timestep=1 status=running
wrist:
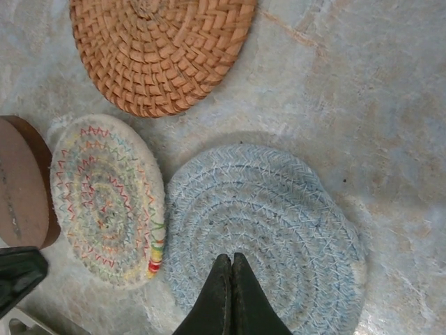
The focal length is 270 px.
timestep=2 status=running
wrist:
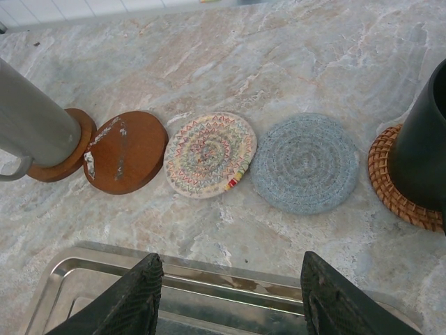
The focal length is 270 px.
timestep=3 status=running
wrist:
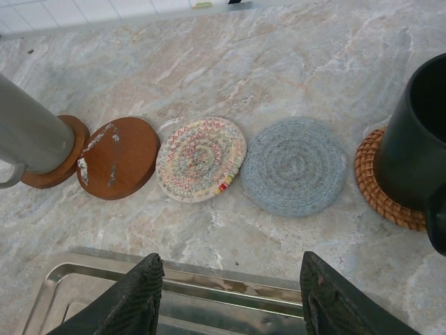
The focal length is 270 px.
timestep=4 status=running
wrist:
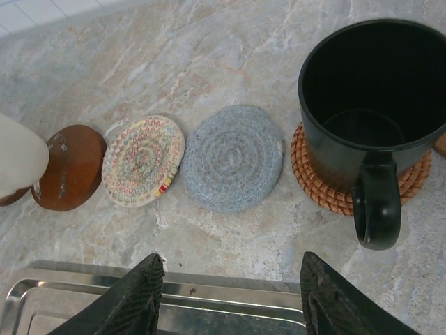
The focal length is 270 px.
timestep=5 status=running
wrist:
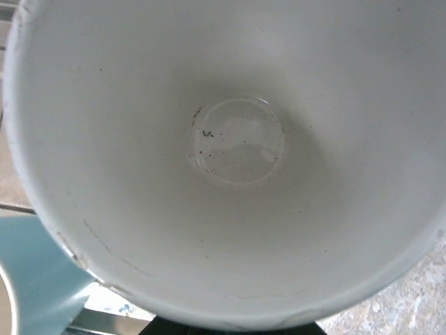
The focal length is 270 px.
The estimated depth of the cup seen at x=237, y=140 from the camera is 14.7 cm.
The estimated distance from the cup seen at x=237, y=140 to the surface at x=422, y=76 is 9.1 cm.
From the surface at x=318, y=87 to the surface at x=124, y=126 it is 7.1 cm.
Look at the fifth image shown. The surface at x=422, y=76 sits 6.6 cm from the camera.
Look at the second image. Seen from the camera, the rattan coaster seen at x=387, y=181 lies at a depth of 24.0 cm.
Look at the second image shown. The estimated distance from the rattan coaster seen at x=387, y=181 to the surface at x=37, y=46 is 60.8 cm.
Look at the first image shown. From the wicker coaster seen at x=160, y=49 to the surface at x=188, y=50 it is 1.7 cm.
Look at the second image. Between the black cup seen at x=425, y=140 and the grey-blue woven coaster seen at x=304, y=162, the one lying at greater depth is the grey-blue woven coaster.
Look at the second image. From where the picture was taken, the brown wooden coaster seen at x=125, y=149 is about 32.4 cm away.
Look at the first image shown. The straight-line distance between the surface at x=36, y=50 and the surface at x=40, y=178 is 8.4 cm.
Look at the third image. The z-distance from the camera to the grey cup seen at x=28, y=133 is 29.6 cm.
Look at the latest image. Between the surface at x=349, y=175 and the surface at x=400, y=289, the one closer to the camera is the surface at x=349, y=175.
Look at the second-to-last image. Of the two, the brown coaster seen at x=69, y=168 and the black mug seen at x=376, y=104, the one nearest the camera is the black mug.
